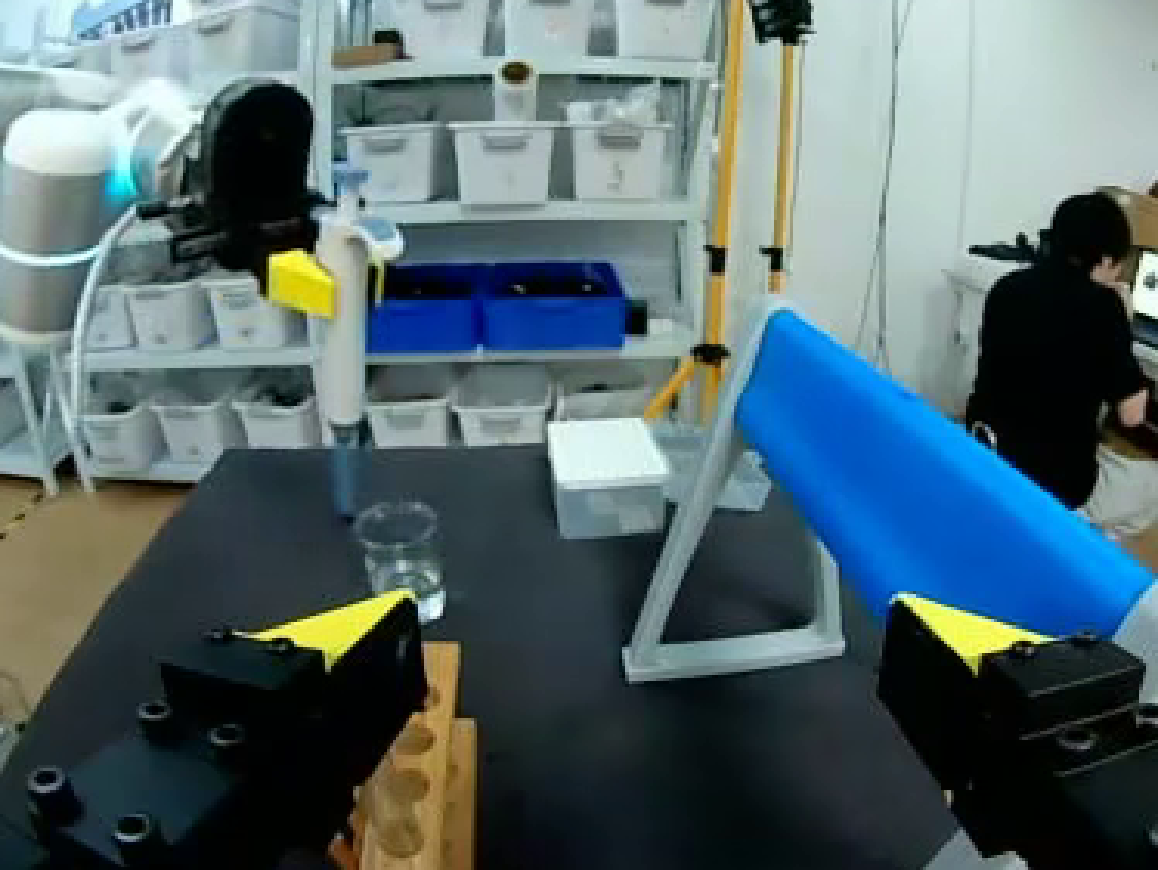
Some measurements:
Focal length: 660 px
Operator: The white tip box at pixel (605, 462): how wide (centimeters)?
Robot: 10.5 centimeters
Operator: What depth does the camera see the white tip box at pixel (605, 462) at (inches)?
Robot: 24.1 inches
